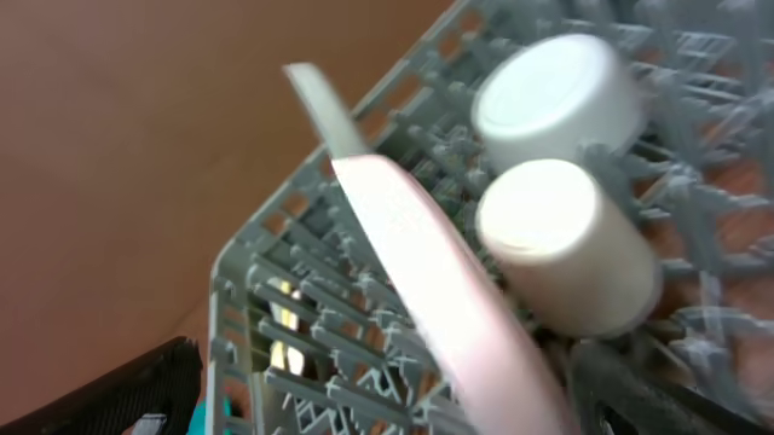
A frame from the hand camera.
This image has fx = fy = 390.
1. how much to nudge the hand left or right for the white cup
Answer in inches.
right: 3.1 inches
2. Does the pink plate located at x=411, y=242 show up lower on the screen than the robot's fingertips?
no
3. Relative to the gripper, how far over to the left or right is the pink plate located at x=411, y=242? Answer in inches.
right: 0.5 inches
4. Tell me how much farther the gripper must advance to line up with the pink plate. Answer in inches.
3.2 inches
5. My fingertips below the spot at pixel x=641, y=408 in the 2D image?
no
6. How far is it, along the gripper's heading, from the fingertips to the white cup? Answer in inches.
2.9 inches
